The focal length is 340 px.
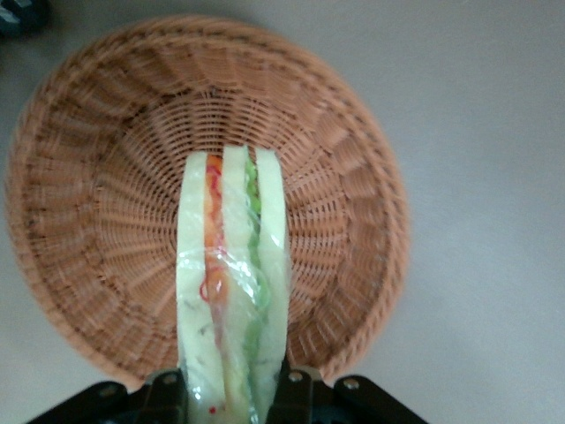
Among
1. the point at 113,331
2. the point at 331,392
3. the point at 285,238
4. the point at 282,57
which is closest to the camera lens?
the point at 331,392

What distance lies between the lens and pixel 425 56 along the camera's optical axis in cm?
24.6

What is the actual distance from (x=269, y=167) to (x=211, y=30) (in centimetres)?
12.0

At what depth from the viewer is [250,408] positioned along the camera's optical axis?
4.66 inches

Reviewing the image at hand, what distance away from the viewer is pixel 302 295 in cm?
28.8

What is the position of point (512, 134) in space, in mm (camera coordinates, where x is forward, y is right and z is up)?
(255, 170, 61)

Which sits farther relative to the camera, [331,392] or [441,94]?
[441,94]

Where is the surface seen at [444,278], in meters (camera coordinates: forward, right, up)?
(0.290, 0.136, -0.053)

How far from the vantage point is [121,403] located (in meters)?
0.104

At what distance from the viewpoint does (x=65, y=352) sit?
13.90 inches

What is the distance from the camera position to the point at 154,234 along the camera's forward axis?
281 mm

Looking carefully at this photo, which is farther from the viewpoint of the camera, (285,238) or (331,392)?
(285,238)

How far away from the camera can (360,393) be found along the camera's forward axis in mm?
104

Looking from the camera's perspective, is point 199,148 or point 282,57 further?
point 199,148

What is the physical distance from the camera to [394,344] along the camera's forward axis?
312mm

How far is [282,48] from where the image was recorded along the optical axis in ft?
0.702

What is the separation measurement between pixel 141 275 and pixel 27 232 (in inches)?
3.43

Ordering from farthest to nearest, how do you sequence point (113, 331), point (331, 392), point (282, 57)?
point (113, 331) > point (282, 57) > point (331, 392)

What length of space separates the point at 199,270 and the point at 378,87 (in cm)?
19.8

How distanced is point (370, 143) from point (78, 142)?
0.690 feet

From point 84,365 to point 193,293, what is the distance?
0.313 metres

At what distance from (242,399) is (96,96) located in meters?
0.218

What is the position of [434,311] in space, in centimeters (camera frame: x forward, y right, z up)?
(29.9, 13.1, -8.3)
